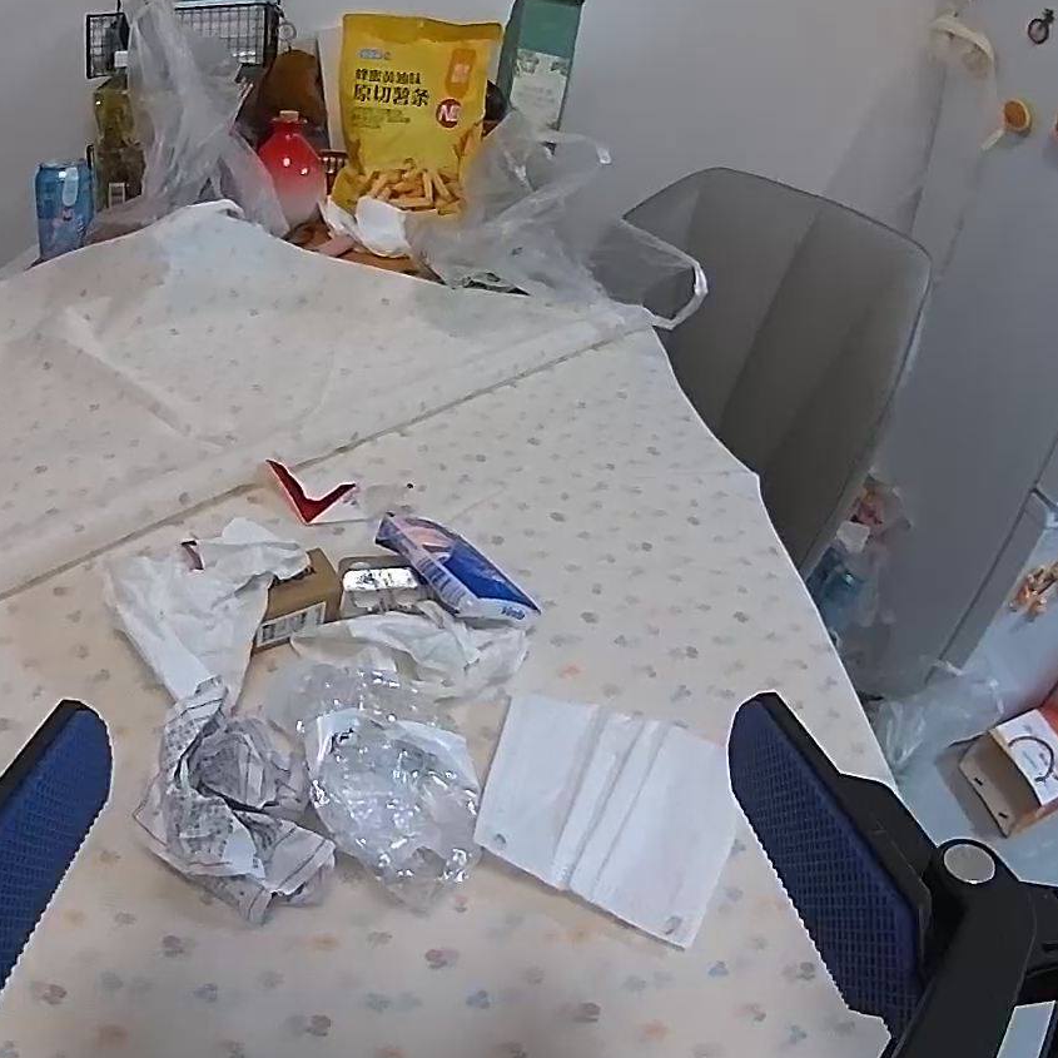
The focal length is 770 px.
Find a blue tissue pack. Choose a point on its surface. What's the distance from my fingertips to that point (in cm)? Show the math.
Where the fingertips would meet: pixel (413, 689), depth ≈ 13.1 cm
Blue tissue pack: pixel (440, 554), depth ≈ 34.9 cm
Forward = object depth − fingertip depth = 34.9 − 13.1 = 21.8 cm
Right of the fingertips ≈ 1.2 cm
Down from the fingertips ≈ -0.5 cm
Straight-line distance = √(forward² + right² + down²) = √(21.8² + 1.2² + (-0.5)²) = 21.8 cm
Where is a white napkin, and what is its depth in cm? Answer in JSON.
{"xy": [614, 809], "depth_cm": 27.2}
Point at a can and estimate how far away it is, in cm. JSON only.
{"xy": [64, 187], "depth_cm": 71.6}
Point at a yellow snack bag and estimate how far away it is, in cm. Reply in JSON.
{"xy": [412, 79], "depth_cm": 84.8}
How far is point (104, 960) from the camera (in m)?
0.208
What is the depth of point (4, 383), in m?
0.522
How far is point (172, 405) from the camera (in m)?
0.510
